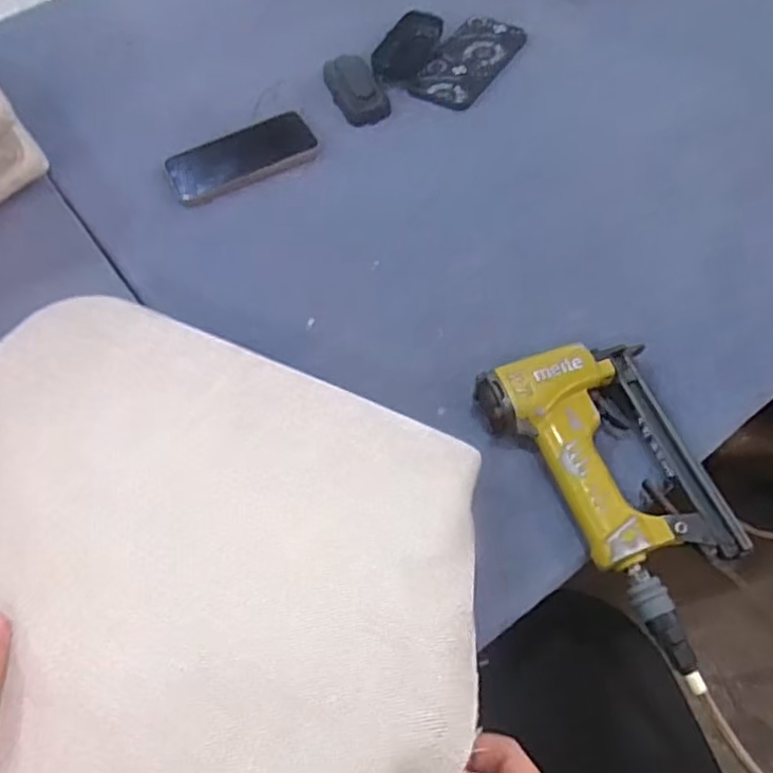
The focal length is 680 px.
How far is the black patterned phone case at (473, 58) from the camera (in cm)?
81.1
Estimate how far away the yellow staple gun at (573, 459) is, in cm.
50.6
